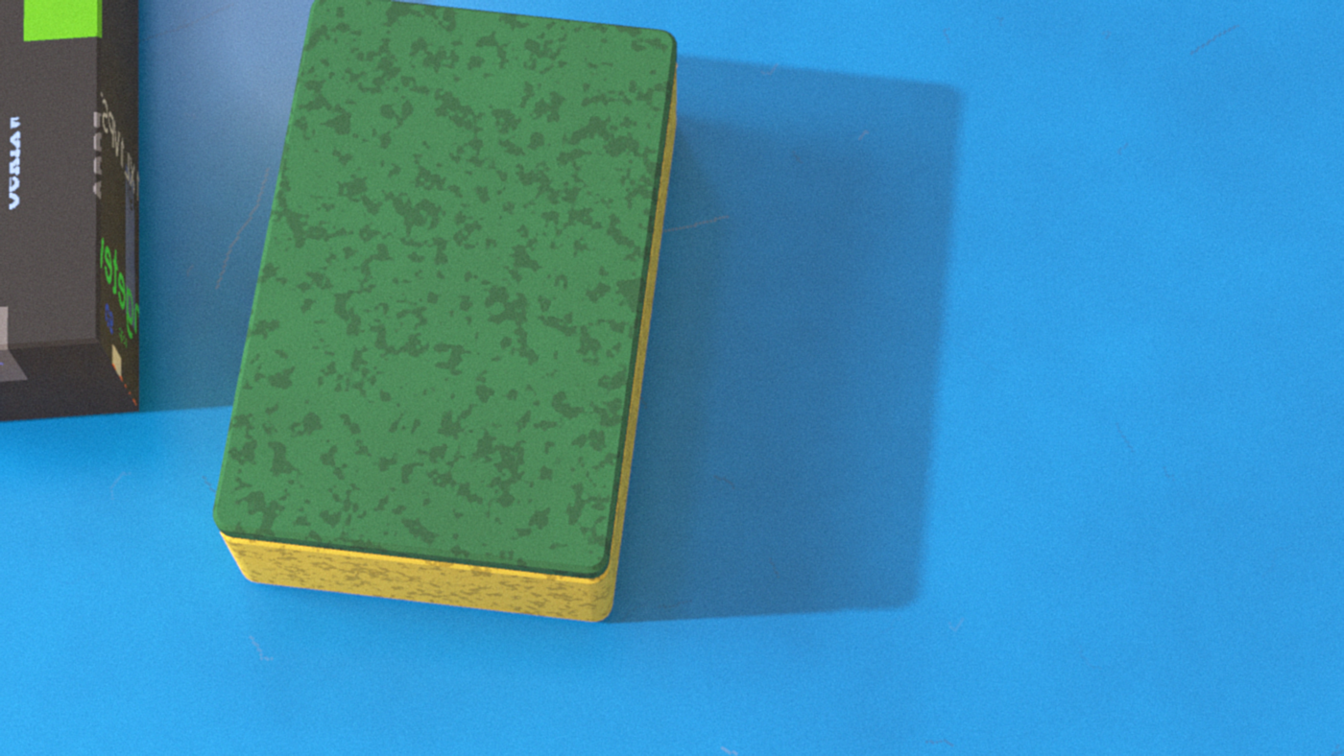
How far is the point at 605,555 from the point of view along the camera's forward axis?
45.8cm

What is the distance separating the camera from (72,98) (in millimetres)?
488

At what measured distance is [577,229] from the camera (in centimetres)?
48.1

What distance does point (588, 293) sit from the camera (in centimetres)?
47.6

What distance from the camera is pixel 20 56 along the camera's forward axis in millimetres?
491

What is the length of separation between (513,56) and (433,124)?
22 mm

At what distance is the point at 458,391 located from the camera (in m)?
0.469

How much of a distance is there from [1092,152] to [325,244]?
0.542 ft

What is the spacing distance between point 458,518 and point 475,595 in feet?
0.086

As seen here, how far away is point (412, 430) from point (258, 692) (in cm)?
6.4

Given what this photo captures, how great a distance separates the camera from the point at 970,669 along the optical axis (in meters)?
0.488

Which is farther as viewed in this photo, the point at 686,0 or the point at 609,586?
the point at 686,0

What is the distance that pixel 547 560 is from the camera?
457mm

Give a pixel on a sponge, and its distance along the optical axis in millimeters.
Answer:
(453, 310), 475 millimeters

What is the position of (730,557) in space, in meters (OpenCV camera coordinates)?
(0.012, 0.036, 0.496)

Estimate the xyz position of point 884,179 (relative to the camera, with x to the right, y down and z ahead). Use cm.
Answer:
(4.5, -4.2, 52.5)

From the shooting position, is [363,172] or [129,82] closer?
[363,172]

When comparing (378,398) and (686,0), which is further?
(686,0)
